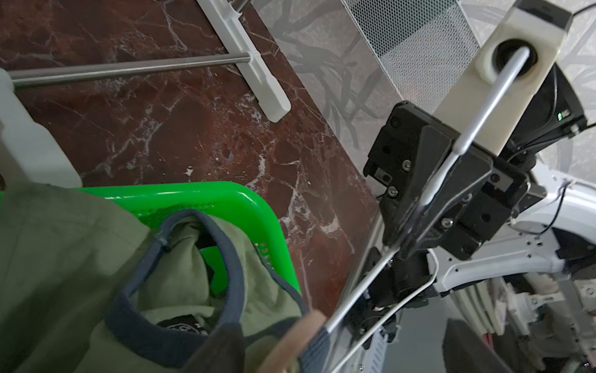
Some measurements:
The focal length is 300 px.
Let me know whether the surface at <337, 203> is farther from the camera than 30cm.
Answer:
Yes
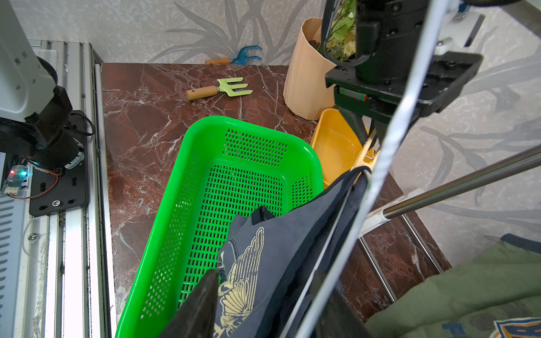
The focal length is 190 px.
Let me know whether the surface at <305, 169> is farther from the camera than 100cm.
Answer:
No
